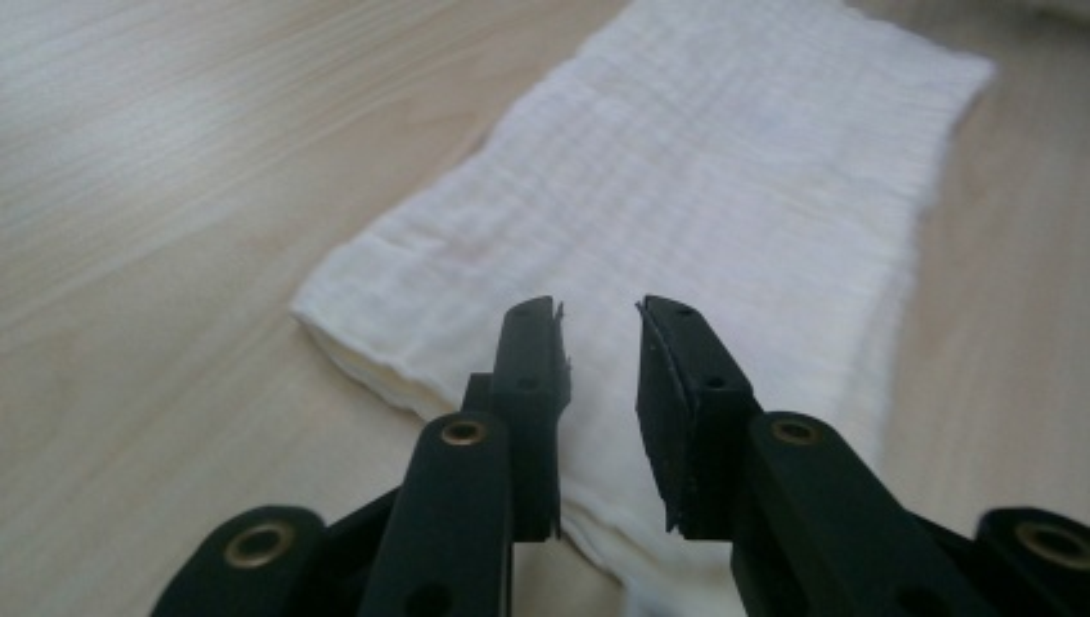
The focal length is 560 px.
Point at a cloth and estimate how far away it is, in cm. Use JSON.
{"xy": [705, 173], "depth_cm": 20.1}
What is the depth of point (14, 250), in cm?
14.7
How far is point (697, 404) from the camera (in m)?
0.07
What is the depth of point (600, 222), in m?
0.18
